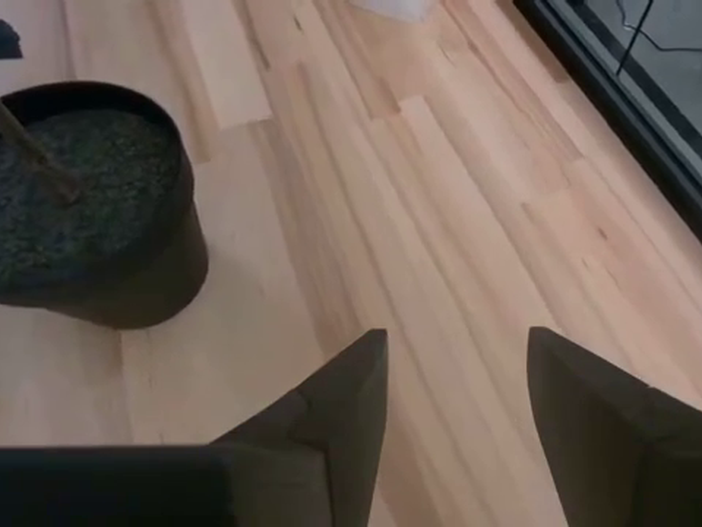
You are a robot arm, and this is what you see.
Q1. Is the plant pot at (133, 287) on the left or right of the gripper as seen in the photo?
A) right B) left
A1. B)

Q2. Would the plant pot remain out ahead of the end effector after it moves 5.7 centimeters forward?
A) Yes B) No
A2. A)

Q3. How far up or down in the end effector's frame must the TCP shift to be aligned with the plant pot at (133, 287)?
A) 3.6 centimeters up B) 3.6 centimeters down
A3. B)

